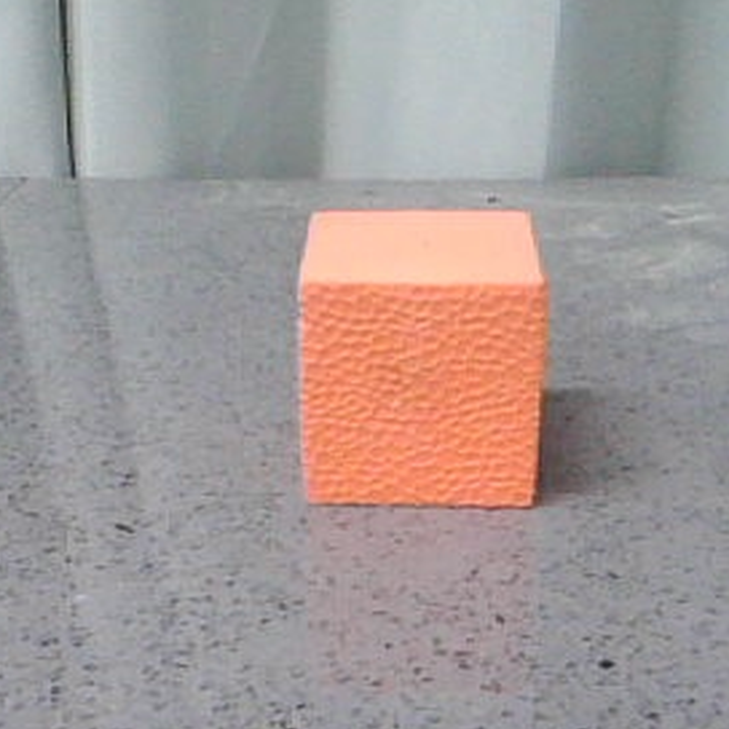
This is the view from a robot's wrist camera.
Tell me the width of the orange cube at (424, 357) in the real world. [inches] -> 2.3
